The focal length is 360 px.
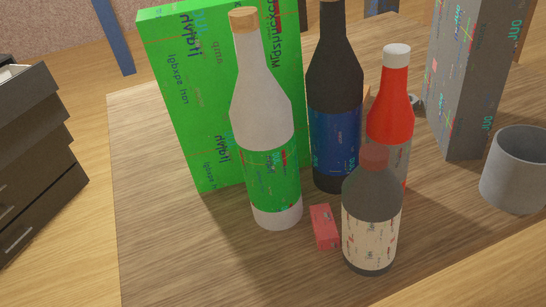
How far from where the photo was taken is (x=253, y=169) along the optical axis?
1.489 ft

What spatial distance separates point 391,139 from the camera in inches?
17.96

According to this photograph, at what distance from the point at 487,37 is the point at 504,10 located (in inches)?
1.35

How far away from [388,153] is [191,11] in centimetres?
28.0

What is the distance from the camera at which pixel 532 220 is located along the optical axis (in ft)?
1.638

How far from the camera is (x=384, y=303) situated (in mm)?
1194

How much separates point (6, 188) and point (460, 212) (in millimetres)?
1578

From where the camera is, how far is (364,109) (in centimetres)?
73.2

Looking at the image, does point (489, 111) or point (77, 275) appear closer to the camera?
point (489, 111)

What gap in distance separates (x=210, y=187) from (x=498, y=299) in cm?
107.3

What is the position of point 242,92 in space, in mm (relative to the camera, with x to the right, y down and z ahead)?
(-33, -68, 401)

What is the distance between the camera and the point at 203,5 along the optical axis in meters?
0.440

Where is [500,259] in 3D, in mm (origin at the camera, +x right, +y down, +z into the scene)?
(790, 369, 1260)

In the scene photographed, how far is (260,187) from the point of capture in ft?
1.550

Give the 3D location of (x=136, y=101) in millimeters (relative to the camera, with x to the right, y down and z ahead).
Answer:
(-333, -127, 883)

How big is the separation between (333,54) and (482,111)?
0.255 metres

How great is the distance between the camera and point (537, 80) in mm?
732

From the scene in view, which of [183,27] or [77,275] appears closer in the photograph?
[183,27]

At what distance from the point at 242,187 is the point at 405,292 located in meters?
0.884

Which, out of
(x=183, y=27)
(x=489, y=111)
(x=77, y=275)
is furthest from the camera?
(x=77, y=275)

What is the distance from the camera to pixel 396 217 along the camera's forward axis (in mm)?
391

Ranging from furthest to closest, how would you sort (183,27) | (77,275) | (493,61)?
(77,275) > (493,61) > (183,27)
